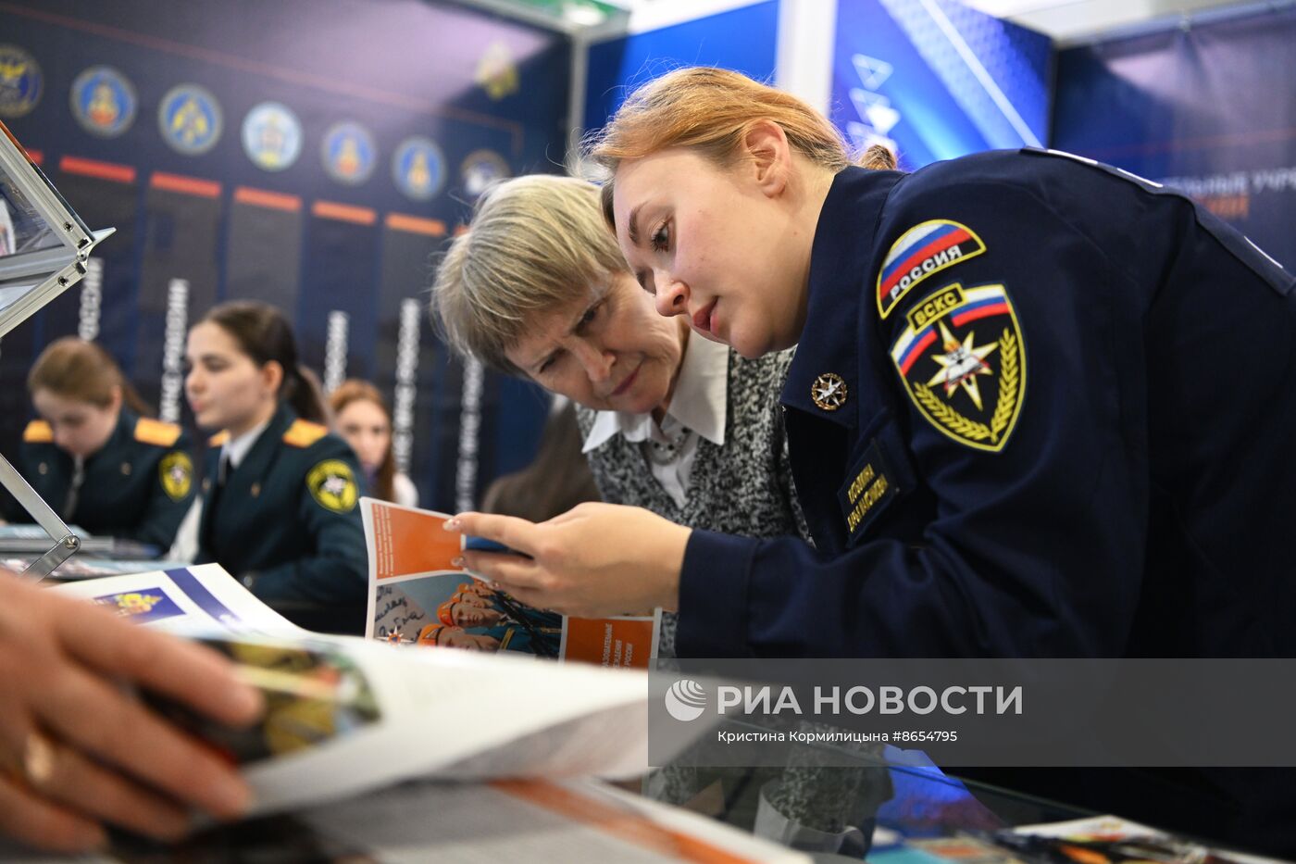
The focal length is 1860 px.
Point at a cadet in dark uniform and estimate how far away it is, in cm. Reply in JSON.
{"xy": [274, 471], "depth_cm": 300.9}
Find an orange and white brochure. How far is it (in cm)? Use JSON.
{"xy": [472, 605], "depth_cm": 150.6}
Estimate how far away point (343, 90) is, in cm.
411.2
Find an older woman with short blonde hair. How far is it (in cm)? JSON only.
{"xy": [618, 362], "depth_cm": 184.1}
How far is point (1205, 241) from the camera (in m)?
1.259
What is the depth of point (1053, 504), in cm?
114.1
